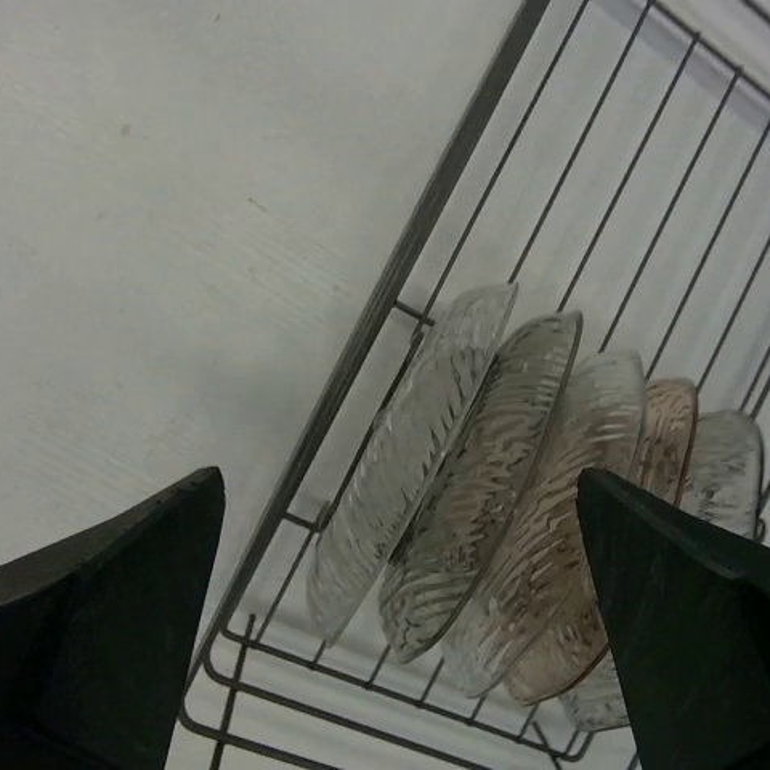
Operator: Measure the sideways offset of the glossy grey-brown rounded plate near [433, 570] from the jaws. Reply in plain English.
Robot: Measured sideways from the fingers, the position of the glossy grey-brown rounded plate near [433, 570] is 0.011 m to the right.
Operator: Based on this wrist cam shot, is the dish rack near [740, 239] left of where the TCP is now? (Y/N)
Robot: N.
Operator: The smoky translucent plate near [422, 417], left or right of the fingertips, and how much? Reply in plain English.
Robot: The side offset from the fingertips to the smoky translucent plate near [422, 417] works out to 0.007 m to the right.
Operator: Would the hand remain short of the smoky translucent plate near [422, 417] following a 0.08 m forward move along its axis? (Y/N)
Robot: N.
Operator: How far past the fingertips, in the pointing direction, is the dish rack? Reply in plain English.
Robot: Looking down the gripper's axis, the fingertips are behind the dish rack by 0.210 m.
